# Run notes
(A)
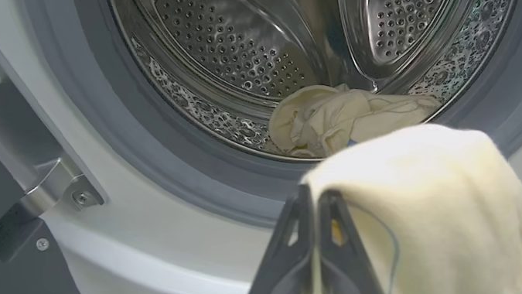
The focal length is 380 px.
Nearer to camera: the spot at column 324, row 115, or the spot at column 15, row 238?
the spot at column 15, row 238
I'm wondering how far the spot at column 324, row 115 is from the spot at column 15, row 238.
31.8 cm
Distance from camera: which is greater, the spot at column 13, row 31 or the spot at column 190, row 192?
the spot at column 190, row 192
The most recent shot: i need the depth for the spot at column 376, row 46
55.5 cm
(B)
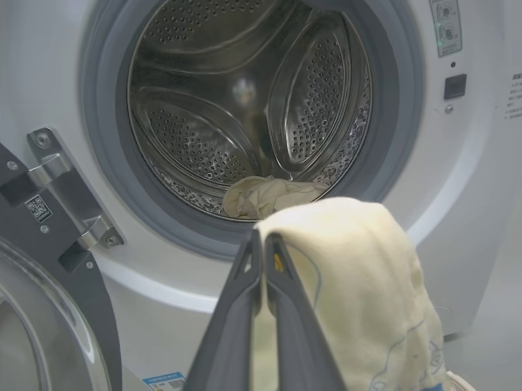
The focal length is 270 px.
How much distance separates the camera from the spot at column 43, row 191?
22.2 cm
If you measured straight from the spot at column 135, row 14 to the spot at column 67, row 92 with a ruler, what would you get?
8.7 cm
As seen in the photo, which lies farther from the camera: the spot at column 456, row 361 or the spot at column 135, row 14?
the spot at column 456, row 361
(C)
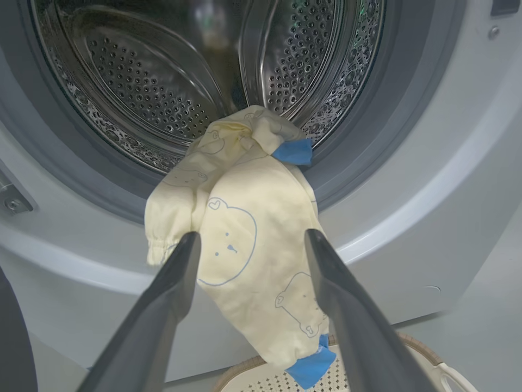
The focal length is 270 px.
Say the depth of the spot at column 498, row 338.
47.6 cm
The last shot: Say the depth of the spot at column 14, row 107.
16.0 cm
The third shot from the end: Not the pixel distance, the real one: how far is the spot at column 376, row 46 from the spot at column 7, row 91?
46.9 cm
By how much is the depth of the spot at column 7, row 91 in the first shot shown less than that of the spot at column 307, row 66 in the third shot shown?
29.0 cm
